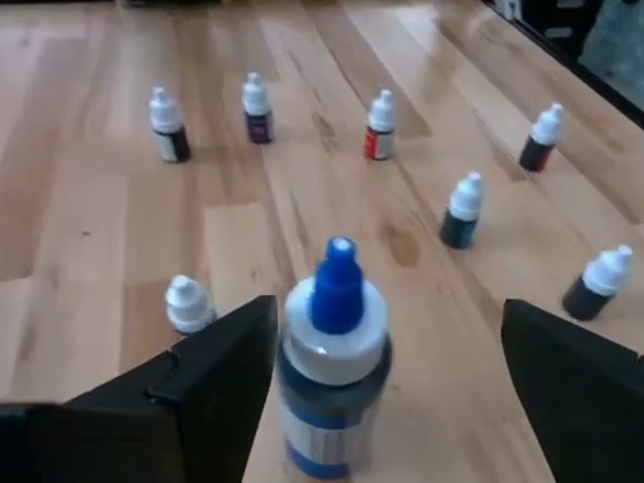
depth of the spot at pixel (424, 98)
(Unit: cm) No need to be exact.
37cm.
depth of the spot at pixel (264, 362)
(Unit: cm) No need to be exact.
10cm.
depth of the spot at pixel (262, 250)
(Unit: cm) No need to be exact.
25cm.
